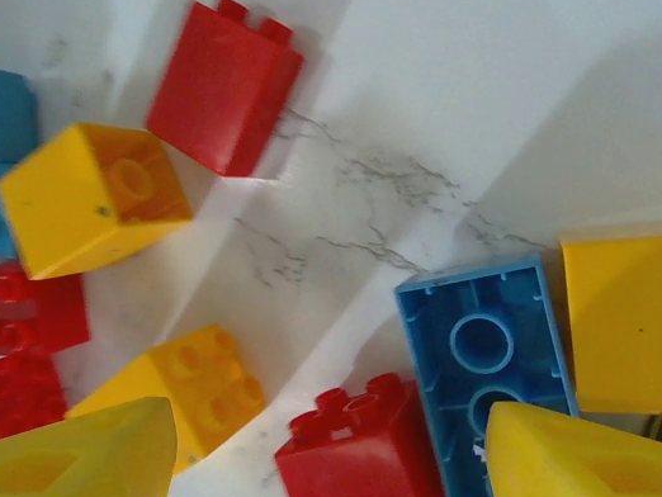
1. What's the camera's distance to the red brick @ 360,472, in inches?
4.3 inches.
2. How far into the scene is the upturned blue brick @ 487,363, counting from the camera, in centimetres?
10.8 centimetres.
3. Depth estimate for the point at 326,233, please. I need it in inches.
5.6 inches.
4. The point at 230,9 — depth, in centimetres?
13.2 centimetres.
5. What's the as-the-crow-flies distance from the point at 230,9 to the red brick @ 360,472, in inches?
4.8 inches.
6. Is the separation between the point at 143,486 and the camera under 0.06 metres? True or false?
False.
